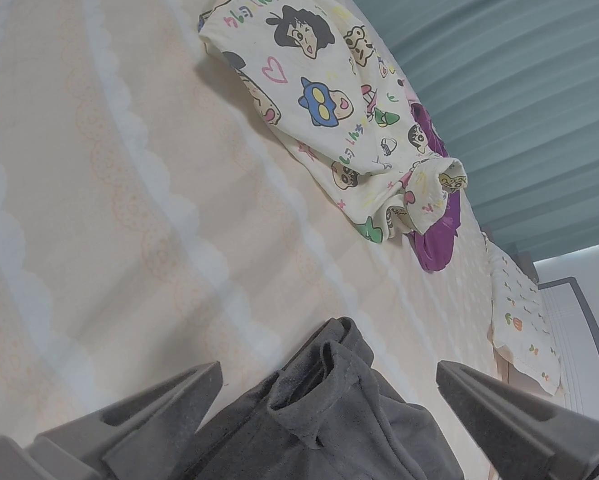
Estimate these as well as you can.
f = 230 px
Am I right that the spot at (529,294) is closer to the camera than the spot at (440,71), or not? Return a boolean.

True

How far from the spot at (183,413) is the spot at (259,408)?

~2.0 inches.

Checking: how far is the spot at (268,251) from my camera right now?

~5.7 inches.

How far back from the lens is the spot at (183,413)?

~2.5 inches.

